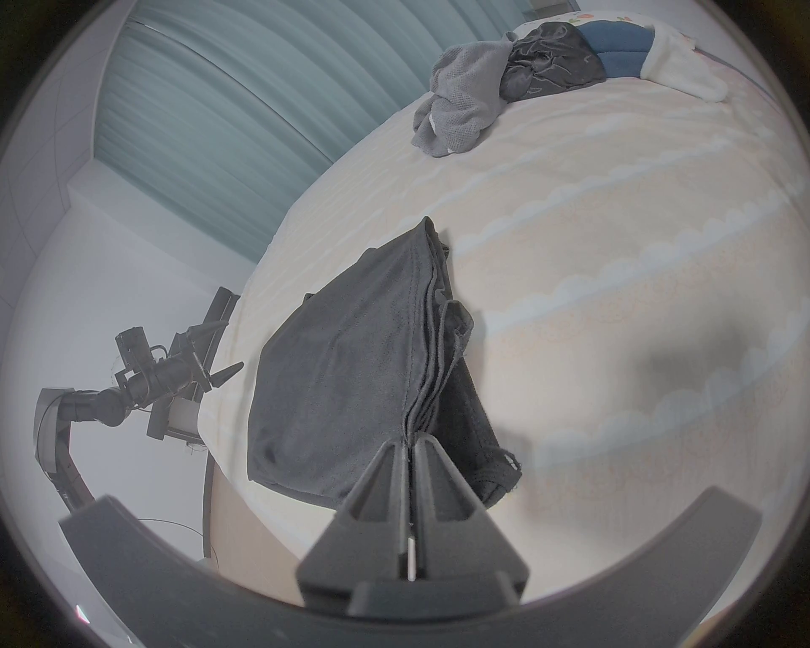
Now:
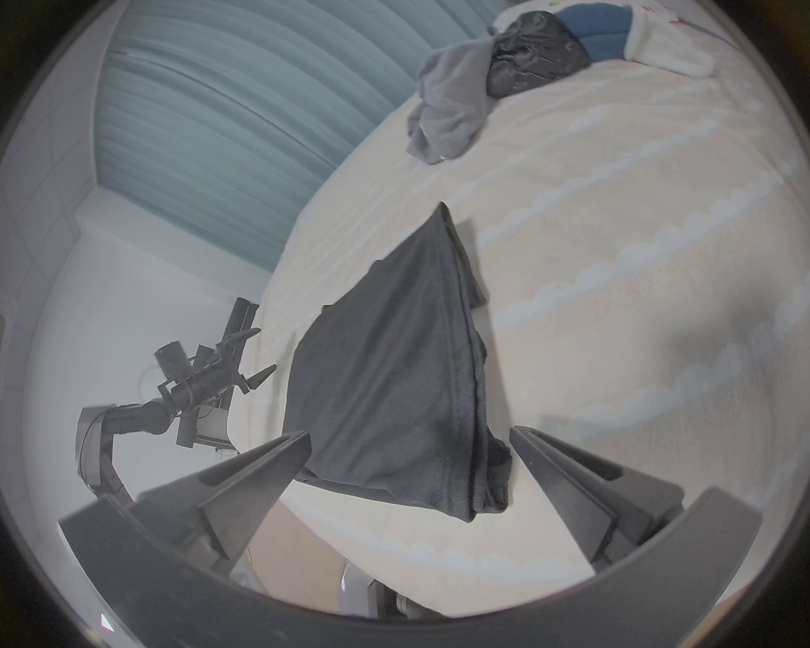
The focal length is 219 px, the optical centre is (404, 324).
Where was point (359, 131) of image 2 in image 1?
[361, 129]
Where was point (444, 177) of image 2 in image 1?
[450, 169]
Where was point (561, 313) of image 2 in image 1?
[584, 308]
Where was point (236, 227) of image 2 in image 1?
[226, 214]
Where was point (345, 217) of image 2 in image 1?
[339, 208]
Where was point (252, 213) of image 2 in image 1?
[244, 201]
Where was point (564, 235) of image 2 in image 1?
[584, 228]
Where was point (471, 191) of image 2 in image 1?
[480, 183]
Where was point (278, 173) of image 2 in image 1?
[275, 163]
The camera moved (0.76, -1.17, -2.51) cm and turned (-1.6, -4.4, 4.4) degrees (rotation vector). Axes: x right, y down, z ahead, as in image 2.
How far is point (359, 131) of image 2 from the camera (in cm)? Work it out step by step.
In image 1: (361, 129)
Lens distortion: too large to triangulate
Depth ≈ 110.8 cm
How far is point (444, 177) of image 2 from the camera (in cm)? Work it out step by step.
In image 1: (450, 169)
Lens distortion: too large to triangulate
Depth ≈ 24.6 cm
